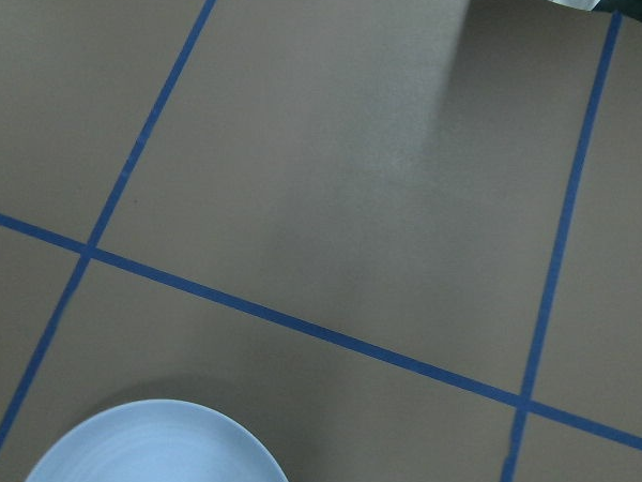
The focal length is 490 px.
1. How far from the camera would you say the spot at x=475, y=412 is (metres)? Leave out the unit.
0.418
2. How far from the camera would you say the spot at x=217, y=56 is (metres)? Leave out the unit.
0.502
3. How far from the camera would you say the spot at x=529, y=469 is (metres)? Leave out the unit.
0.407
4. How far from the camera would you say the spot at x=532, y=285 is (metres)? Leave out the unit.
0.445
